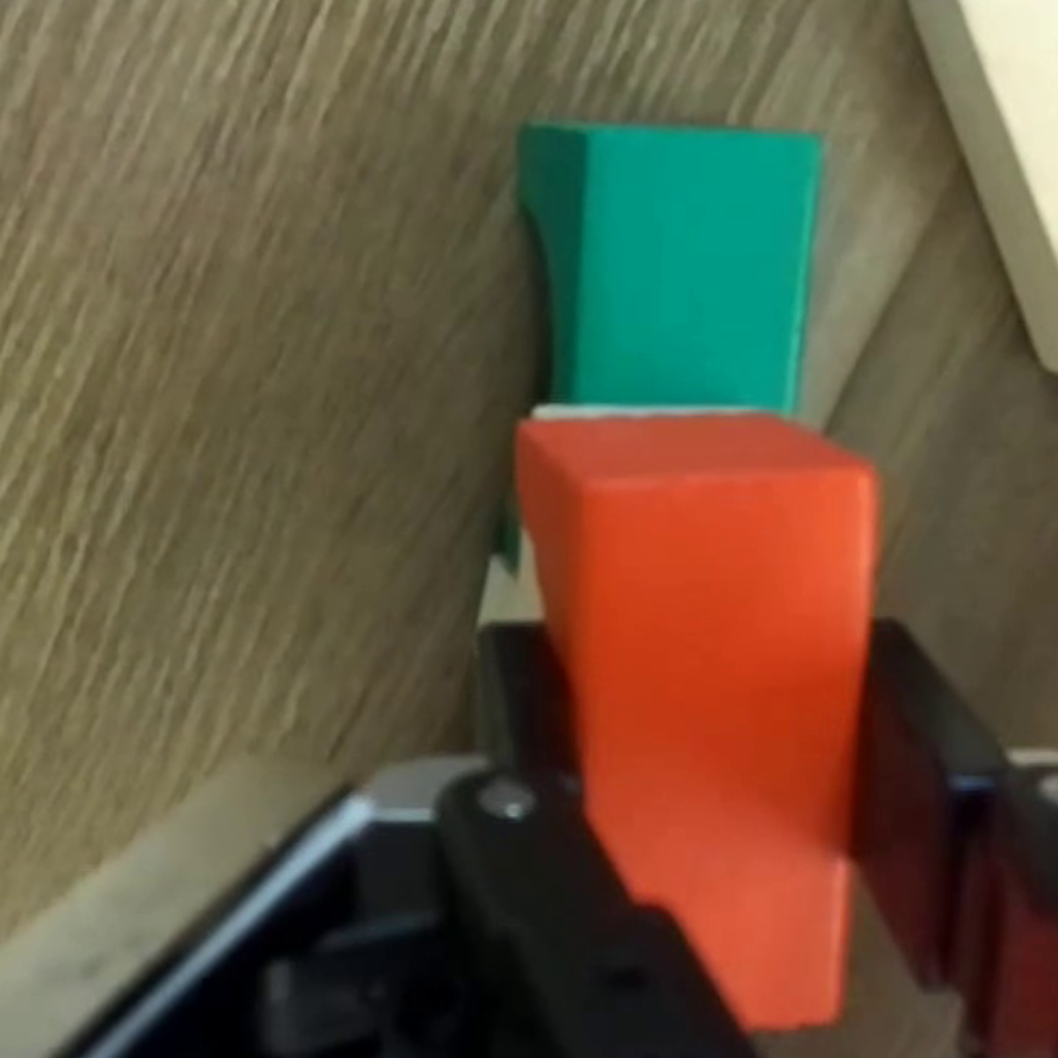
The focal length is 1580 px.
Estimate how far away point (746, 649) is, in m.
0.156
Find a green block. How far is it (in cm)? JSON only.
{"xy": [692, 268], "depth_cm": 18.8}
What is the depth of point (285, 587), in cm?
22.0
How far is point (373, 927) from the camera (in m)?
0.125
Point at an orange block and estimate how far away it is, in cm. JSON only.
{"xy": [725, 718], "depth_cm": 15.8}
